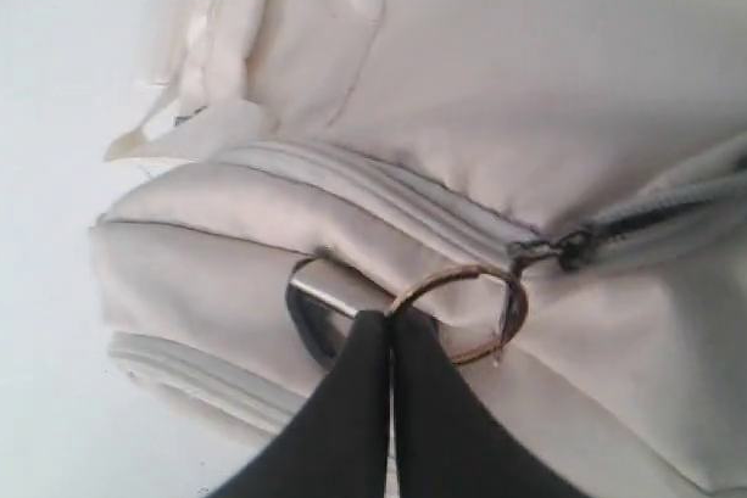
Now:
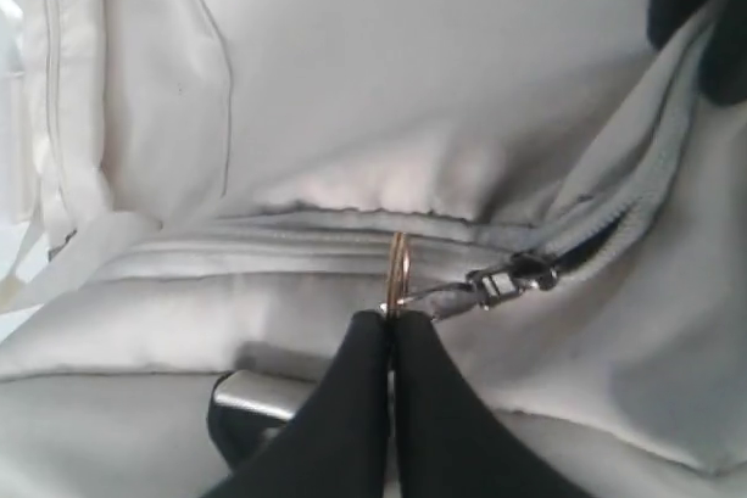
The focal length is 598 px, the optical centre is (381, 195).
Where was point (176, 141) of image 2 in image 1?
[315, 58]
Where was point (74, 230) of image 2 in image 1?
[205, 106]
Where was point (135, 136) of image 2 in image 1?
[281, 42]
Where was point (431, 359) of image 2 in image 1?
on the gripper
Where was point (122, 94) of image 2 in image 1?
[282, 1]
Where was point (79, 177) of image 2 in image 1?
[224, 61]
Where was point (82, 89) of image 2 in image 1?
out of view
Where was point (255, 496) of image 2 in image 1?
on the gripper
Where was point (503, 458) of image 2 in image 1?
on the gripper
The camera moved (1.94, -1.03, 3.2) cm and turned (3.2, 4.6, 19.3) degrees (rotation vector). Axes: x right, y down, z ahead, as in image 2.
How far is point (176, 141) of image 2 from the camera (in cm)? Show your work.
Match in image 1: (315, 58)
Lens distortion: small
Corrected for the turn = (315, 58) rotated by (-3.2, -4.6, -19.3) degrees = (231, 128)
Disparity in x = 231 - 176 = 55 px
Pixels from centre = 231 - 381 = -150 px
Depth = (focal length × move right - pixels from centre × move ahead) / disparity = (598 × 1.94 - (-150) × 3.2) / 55 = (1160.12 - (-480)) / 55 = 1640.12 / 55 = 29.8 cm
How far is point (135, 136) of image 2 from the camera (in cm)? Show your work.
Match in image 1: (281, 42)
Lens distortion: small
Corrected for the turn = (281, 42) rotated by (-3.2, -4.6, -19.3) degrees = (193, 124)
Disparity in x = 193 - 135 = 58 px
Pixels from centre = 193 - 381 = -188 px
Depth = (focal length × move right - pixels from centre × move ahead) / disparity = (598 × 1.94 - (-188) × 3.2) / 58 = (1160.12 - (-601.6)) / 58 = 1761.72 / 58 = 30.4 cm
